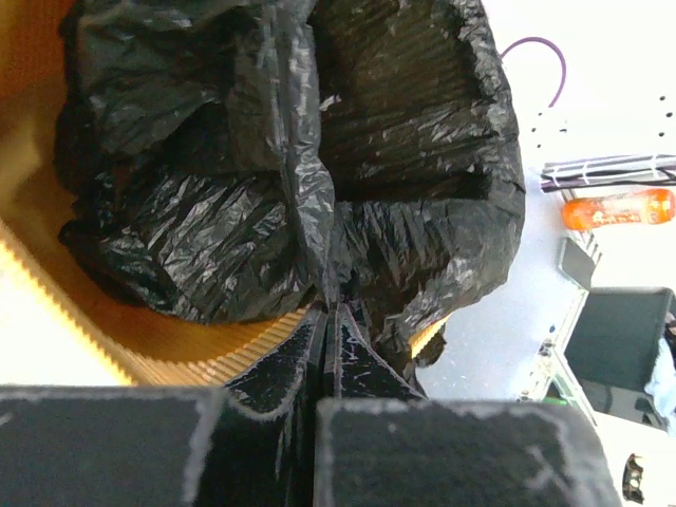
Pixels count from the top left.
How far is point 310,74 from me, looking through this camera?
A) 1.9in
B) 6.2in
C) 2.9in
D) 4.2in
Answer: B)
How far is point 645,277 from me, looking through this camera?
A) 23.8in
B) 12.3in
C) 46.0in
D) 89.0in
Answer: C)
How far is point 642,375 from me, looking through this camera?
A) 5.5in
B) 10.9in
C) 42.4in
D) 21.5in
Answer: C)
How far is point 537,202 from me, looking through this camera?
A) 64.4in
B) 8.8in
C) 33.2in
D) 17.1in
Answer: C)
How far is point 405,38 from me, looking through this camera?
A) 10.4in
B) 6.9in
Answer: A)
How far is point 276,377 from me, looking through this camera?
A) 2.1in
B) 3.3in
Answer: B)
